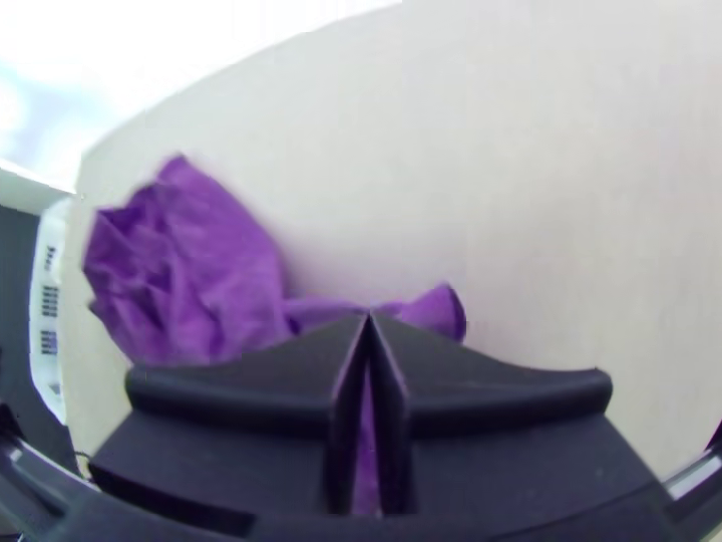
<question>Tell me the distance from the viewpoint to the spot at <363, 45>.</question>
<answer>About 28.2 centimeters.</answer>
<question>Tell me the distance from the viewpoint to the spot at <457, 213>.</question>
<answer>About 23.0 centimeters.</answer>
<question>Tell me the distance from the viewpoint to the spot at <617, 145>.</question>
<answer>About 18.4 centimeters.</answer>
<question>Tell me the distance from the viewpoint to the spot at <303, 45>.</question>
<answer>About 31.5 centimeters.</answer>
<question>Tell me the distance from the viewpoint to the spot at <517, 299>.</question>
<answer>About 20.7 centimeters.</answer>
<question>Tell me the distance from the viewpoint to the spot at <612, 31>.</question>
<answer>About 18.2 centimeters.</answer>
